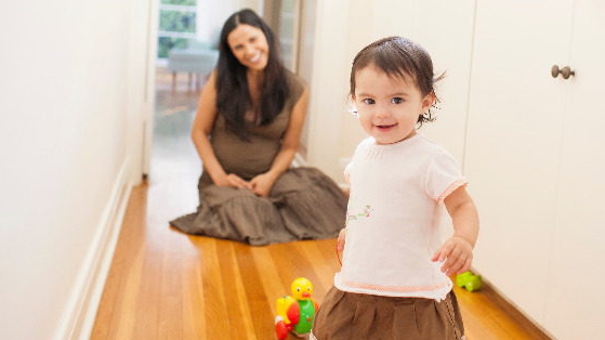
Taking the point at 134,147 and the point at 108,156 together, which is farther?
the point at 134,147

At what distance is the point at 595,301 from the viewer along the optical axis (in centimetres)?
162

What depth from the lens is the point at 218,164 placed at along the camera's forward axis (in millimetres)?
3174

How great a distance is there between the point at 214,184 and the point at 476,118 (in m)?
1.28

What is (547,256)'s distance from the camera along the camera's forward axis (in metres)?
1.83

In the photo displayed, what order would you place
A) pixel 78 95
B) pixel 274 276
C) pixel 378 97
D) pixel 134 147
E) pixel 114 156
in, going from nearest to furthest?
pixel 378 97 < pixel 78 95 < pixel 274 276 < pixel 114 156 < pixel 134 147

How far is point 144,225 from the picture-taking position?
9.77 ft

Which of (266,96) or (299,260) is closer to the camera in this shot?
(299,260)

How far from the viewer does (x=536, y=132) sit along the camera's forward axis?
188 centimetres

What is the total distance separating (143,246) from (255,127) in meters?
0.77

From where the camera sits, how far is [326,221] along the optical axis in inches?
118

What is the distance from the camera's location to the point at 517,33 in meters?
1.98

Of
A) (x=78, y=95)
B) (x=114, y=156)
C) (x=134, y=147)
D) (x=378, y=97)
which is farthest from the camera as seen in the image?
(x=134, y=147)

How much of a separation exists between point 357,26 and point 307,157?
0.72m

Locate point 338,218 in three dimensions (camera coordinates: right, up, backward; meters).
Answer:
(0.15, -0.20, -3.04)

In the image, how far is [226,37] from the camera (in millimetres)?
3096

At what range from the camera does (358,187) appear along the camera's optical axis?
1.35 metres

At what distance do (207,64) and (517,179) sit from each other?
793 centimetres

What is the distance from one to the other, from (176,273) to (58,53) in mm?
1058

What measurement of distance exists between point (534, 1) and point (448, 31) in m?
0.60

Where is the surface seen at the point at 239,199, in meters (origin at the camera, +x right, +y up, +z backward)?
(-0.25, -0.12, -2.96)

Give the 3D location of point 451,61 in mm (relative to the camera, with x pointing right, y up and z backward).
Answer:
(491, 358, -2452)

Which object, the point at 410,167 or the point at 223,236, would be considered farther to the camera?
the point at 223,236
